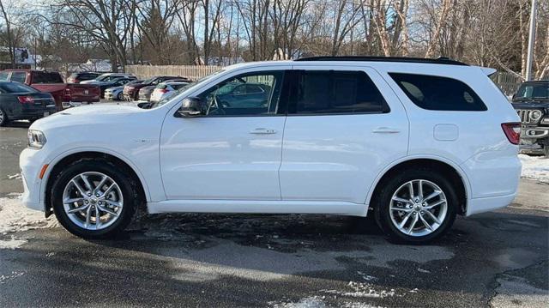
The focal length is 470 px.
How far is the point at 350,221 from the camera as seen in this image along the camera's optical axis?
559 cm

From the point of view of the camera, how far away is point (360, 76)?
15.5 ft

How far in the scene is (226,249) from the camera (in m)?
4.58

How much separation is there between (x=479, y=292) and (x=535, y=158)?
8.19 meters

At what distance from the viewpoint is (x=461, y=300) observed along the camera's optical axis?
3621 millimetres

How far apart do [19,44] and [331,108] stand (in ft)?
204

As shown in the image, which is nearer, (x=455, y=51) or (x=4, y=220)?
(x=4, y=220)

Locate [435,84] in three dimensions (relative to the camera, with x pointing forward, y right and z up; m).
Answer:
(4.75, 1.63, 0.70)

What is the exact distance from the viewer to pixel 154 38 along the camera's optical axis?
4994cm

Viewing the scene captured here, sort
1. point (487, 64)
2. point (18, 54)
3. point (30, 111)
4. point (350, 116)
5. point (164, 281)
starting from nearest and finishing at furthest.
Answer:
1. point (164, 281)
2. point (350, 116)
3. point (30, 111)
4. point (487, 64)
5. point (18, 54)

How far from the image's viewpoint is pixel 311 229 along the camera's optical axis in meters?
5.25

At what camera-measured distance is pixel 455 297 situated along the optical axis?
3.67 metres

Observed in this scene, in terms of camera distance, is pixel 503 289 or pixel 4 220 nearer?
pixel 503 289

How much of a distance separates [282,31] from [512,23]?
22928 mm

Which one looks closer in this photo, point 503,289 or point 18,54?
point 503,289

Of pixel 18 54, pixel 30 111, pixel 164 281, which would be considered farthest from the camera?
pixel 18 54

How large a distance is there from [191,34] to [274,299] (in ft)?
155

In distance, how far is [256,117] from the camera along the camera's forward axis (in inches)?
179

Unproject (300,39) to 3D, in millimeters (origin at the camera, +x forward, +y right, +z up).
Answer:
(44469, 2478, 10806)

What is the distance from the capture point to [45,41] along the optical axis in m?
56.1

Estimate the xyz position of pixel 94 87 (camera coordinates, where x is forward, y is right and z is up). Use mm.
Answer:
(19625, -7512, 2797)

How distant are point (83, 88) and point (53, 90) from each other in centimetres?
188

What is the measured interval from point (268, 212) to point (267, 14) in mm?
40444
